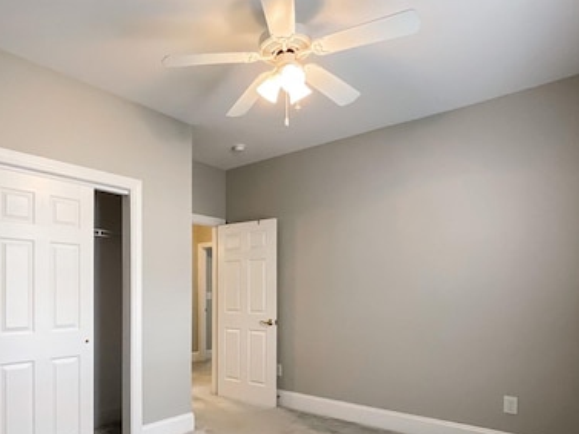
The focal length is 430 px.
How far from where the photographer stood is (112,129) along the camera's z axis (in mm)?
3277

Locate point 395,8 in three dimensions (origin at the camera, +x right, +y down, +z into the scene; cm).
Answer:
(53, -110, 262)

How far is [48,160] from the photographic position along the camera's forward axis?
2789 millimetres

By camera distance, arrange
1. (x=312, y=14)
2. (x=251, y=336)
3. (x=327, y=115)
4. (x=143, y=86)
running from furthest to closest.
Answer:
(x=251, y=336)
(x=327, y=115)
(x=143, y=86)
(x=312, y=14)

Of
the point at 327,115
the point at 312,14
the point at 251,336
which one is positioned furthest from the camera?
the point at 251,336

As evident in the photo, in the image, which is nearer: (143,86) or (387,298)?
(143,86)

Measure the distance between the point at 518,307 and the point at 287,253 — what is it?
7.07 ft

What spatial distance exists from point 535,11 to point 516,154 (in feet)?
4.08

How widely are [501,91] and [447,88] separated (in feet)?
1.46

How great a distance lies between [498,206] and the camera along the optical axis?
3802 millimetres

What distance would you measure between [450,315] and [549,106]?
5.65 feet

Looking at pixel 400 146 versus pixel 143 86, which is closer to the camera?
pixel 143 86

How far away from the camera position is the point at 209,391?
500 centimetres

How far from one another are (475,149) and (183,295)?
2717 millimetres

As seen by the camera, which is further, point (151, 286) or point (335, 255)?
point (335, 255)

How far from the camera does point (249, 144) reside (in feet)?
15.2

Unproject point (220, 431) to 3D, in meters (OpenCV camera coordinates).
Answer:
(-0.62, 1.92, 3.59)

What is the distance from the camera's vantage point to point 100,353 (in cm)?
379

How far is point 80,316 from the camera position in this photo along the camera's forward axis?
291cm

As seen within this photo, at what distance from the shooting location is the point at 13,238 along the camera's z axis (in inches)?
101

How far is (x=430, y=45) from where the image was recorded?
302cm

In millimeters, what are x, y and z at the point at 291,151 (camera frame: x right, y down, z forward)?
(-29, -692, 4910)

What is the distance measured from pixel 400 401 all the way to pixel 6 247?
11.4 ft
